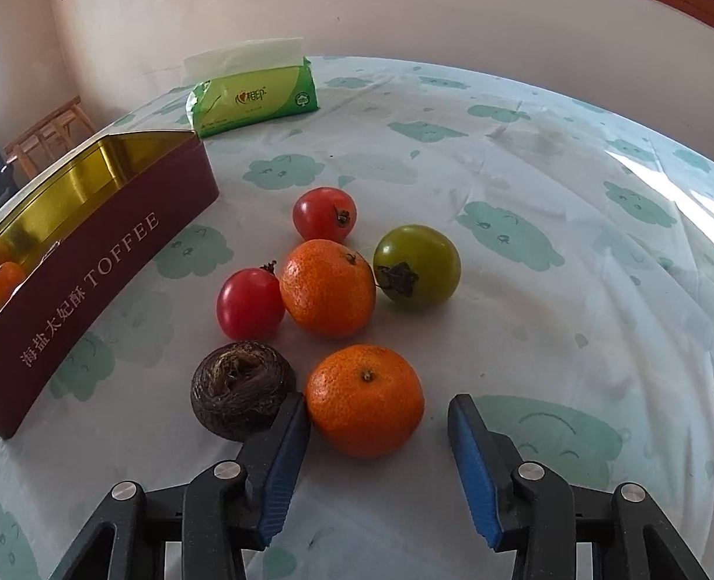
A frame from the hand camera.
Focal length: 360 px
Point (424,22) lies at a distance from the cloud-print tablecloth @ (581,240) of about 64.5 cm.
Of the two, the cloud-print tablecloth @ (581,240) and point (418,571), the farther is the cloud-print tablecloth @ (581,240).
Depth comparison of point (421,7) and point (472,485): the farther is point (421,7).
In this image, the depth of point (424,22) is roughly 56.3 cm.
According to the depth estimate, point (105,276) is 13.5 cm from the camera.
